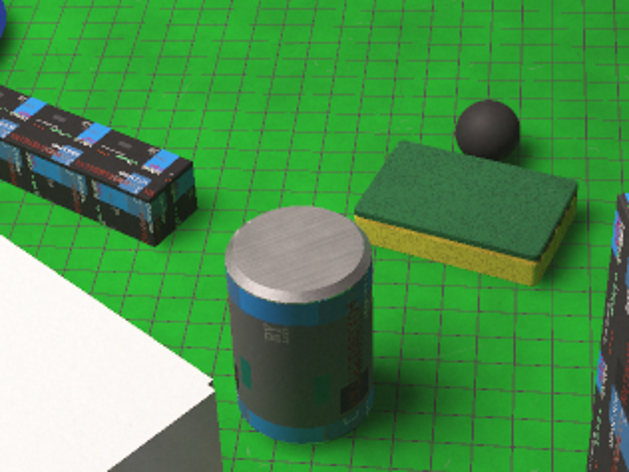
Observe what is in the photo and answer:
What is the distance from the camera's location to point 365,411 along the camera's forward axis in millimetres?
908

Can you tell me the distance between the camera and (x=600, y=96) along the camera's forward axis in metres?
1.131

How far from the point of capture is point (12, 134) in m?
1.059

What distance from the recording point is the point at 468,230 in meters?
0.994
